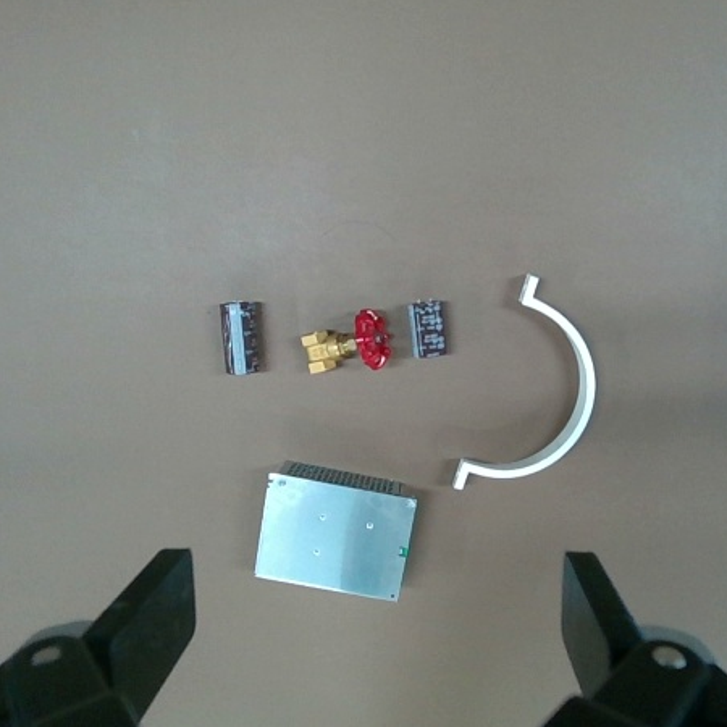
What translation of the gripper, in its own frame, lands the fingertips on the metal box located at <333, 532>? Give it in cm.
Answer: left 6.3, down 12.9, forward 36.9
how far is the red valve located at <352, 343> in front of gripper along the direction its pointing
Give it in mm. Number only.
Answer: 376
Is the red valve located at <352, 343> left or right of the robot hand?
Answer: left
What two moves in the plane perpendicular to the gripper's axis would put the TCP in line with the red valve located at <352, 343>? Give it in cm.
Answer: left 4.5, up 3.5
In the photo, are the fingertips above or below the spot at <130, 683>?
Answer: Above
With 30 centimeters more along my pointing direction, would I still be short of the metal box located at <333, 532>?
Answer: Yes
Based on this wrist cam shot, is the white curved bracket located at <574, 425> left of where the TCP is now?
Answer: No
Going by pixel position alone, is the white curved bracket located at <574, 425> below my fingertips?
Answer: No
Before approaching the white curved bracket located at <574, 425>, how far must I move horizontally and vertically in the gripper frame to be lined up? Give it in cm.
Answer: right 14.7, down 3.8
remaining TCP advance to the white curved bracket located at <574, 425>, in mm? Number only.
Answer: 383
